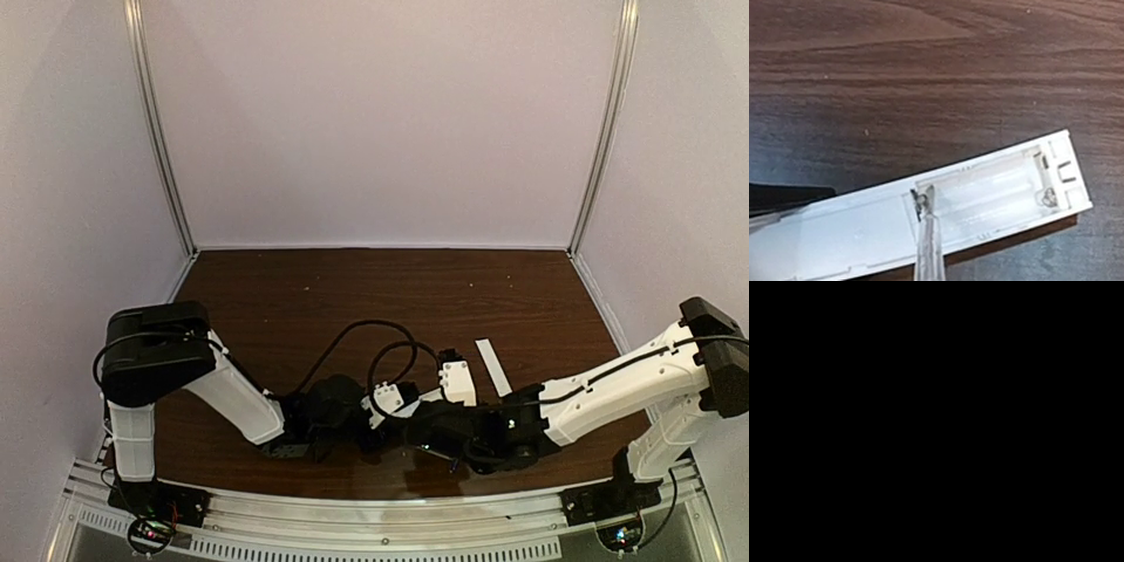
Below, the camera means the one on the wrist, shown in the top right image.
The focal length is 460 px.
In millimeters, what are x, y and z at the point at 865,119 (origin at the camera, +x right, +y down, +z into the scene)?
(-31, -9, 200)

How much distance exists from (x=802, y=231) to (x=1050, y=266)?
0.302 ft

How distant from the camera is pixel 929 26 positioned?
8.46 inches

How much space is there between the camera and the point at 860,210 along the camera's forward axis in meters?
0.156

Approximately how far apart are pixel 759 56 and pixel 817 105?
47mm

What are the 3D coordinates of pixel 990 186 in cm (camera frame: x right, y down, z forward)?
(1.9, 1.6, 15.9)

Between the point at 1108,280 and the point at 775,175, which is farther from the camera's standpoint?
the point at 775,175

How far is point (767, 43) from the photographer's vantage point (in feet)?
0.733

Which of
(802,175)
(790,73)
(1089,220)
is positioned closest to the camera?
(1089,220)

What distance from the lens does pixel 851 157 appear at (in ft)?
0.637

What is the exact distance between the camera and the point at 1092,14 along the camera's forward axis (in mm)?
208

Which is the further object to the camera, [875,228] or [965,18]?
[965,18]

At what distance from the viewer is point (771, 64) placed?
0.714 feet

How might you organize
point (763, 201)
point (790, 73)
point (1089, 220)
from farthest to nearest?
point (790, 73), point (1089, 220), point (763, 201)

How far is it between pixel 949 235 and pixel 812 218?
4.7 centimetres

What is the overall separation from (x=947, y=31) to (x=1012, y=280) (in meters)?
0.115

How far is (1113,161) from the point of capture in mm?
181

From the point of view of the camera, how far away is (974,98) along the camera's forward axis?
0.198m

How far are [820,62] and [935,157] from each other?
0.075m

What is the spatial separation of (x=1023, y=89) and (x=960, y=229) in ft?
0.238

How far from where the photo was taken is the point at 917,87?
0.667 ft

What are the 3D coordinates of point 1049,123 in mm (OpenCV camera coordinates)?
(47, -7, 190)

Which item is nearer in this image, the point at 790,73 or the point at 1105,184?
the point at 1105,184
